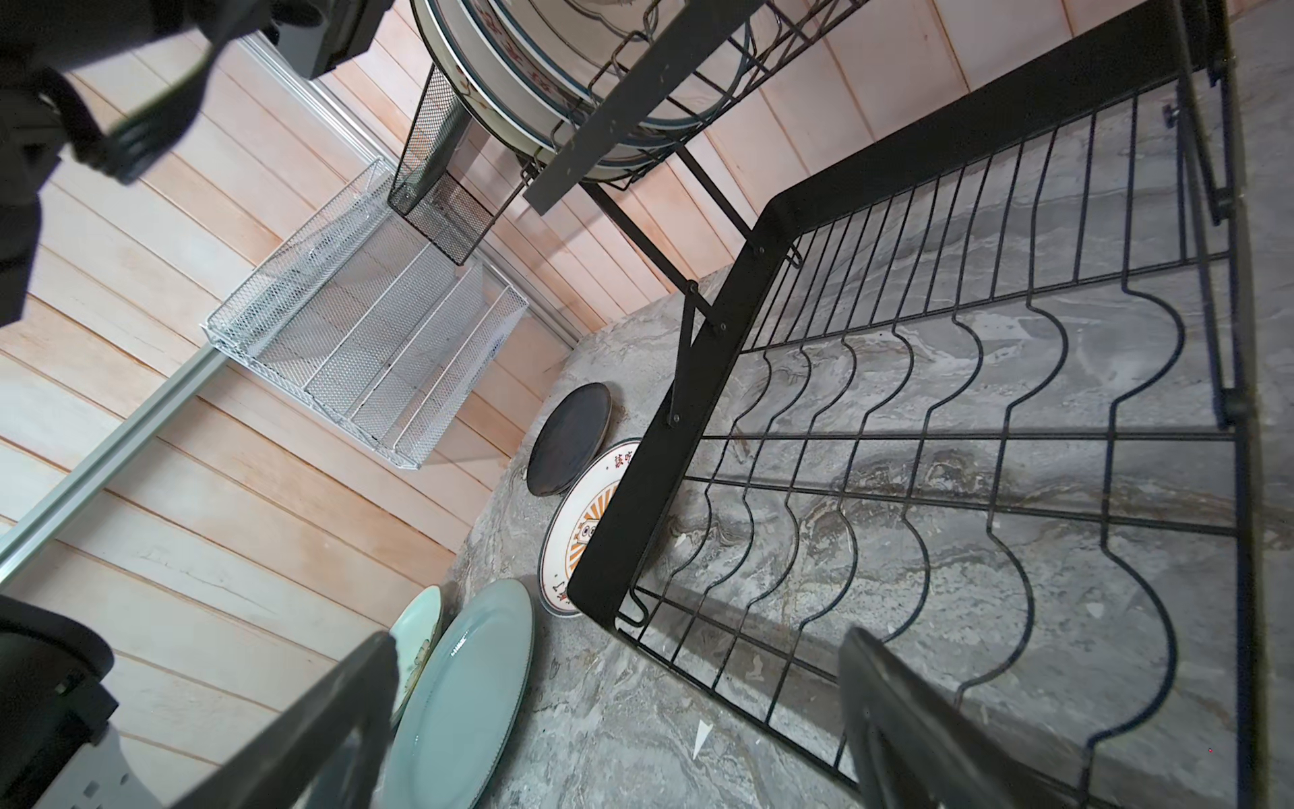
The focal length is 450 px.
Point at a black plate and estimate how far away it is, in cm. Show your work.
Position in the image: (573, 433)
Edge pixels: (533, 493), (605, 386)
Size in the image = √((605 − 533)² + (493 − 386)²) = 129 px
Real size ≈ 17.0 cm
Depth = focal length × real size / size in the image = 450 × 17.0 / 129 = 59.3 cm
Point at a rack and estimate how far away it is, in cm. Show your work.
Position in the image: (375, 330)
Edge pixels: (302, 403), (445, 256)
Size in the image = √((445 − 302)² + (403 − 256)²) = 205 px
Real size ≈ 28.7 cm
Depth = focal length × real size / size in the image = 450 × 28.7 / 205 = 63.0 cm
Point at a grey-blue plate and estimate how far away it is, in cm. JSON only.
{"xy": [460, 714], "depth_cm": 45.6}
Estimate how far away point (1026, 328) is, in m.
0.261
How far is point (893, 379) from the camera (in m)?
0.308
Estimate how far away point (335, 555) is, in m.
0.705
